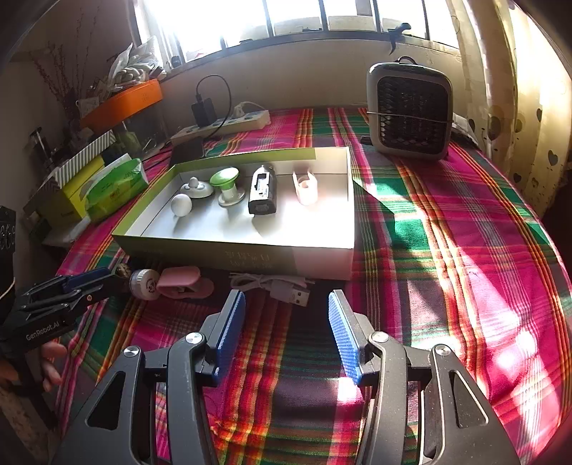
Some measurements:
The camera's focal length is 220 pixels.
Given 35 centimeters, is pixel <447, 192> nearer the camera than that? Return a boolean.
true
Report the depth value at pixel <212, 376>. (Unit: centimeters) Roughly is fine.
6 centimeters
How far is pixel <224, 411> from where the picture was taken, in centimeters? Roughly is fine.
10 centimeters
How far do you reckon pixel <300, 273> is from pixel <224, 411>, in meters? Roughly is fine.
0.11 meters
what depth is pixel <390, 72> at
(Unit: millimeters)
184 millimeters
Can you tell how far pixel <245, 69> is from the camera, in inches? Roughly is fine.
18 inches
